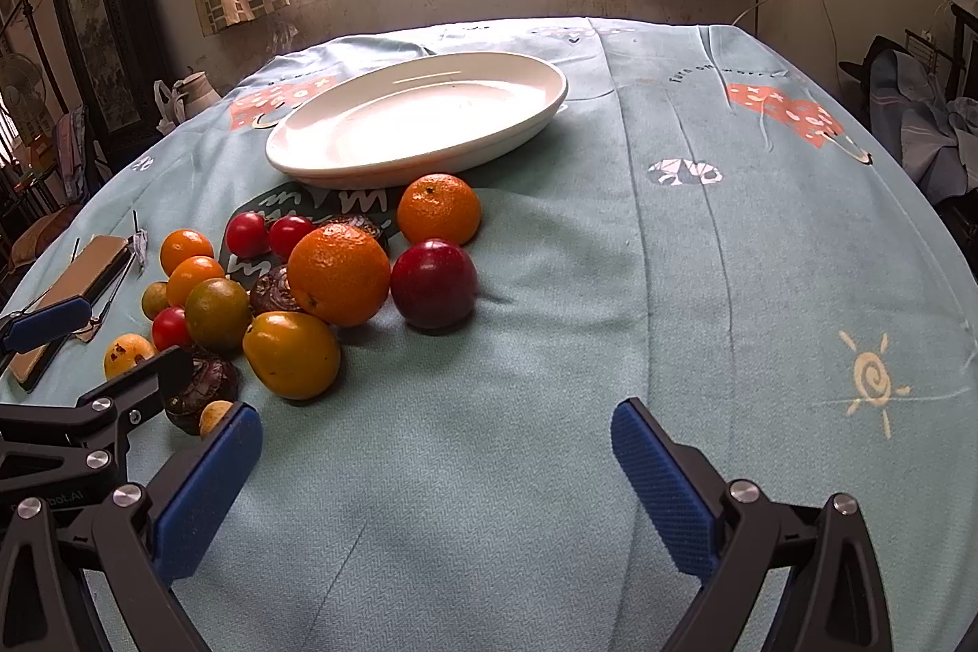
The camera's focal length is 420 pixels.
| camera depth of the plum at column 434, row 284 | 17.5 cm |
| the plum at column 434, row 284 aperture needed | 3.8 cm |
